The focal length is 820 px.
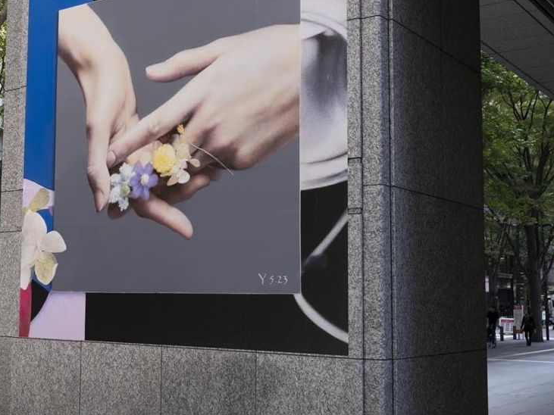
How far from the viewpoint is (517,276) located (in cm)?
4681

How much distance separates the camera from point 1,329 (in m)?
8.75

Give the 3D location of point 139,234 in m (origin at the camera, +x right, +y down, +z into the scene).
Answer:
(-1.34, 0.26, 7.90)

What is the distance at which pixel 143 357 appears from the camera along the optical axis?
7.65m

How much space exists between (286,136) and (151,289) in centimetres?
197

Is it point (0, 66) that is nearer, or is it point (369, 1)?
point (369, 1)

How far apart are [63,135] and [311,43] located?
299 centimetres

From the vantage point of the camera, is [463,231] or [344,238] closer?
[344,238]

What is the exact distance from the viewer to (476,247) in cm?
838

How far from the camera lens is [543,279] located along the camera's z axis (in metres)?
41.7

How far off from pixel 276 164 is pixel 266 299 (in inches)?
46.6

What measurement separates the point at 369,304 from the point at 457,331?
158 centimetres

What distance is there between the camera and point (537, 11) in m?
13.0

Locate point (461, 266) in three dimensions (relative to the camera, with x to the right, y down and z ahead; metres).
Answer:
(1.70, 0.55, 8.02)

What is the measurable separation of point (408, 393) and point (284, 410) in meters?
1.01

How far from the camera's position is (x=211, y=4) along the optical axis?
7774 millimetres

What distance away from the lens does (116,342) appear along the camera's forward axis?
309 inches

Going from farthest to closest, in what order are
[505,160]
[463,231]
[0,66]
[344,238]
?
1. [505,160]
2. [0,66]
3. [463,231]
4. [344,238]

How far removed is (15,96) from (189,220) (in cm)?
293

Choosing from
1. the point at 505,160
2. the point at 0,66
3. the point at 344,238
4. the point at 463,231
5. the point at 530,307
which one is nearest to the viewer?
the point at 344,238

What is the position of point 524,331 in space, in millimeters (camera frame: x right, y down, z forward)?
(10301, 5266, 36617)

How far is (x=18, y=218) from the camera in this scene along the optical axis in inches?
346

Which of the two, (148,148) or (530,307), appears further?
(530,307)
